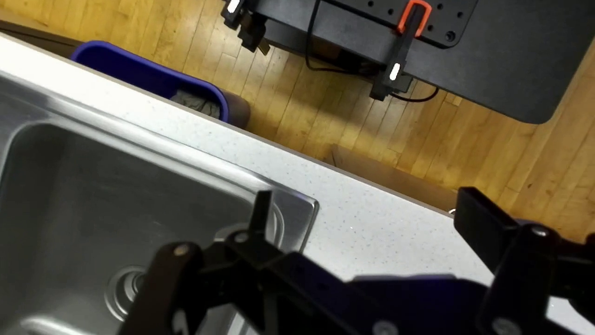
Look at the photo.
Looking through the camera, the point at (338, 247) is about 0.437 meters away.
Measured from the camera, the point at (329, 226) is 0.433 meters away.
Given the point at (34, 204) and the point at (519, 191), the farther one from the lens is the point at (519, 191).
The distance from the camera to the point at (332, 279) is 0.085 meters.
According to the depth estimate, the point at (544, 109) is 0.414 meters from the camera.
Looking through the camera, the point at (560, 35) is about 0.396 meters away.
